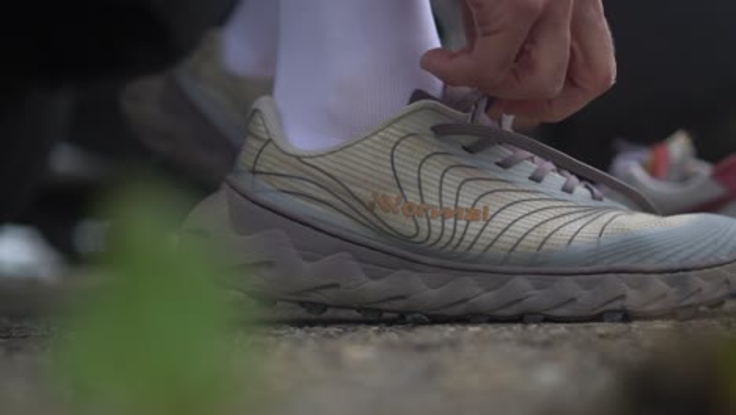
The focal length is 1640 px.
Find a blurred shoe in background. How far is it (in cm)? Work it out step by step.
Location: (194, 112)
Endpoints: (165, 162), (220, 40)
Span in the image = sqrt((220 - 165)**2 + (162 - 40)**2) = 134 px
Actual span ~ 9.5 cm
Depth = focal length * actual span / span in the image = 1640 * 9.5 / 134 = 116.3 cm
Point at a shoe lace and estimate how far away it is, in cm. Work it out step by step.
Location: (533, 154)
Endpoints: (434, 126), (656, 211)
Span in the image = sqrt((656 - 434)**2 + (211 - 126)**2) = 238 px
Actual span ~ 11.9 cm
Depth = focal length * actual span / span in the image = 1640 * 11.9 / 238 = 82.0 cm
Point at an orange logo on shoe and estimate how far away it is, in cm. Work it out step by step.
Location: (425, 209)
Endpoints: (368, 203), (489, 216)
Span in the image = sqrt((489 - 368)**2 + (216 - 203)**2) = 122 px
Actual span ~ 5.9 cm
Depth = focal length * actual span / span in the image = 1640 * 5.9 / 122 = 79.3 cm
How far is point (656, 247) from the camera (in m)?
0.814
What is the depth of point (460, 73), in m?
0.758
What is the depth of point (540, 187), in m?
0.816
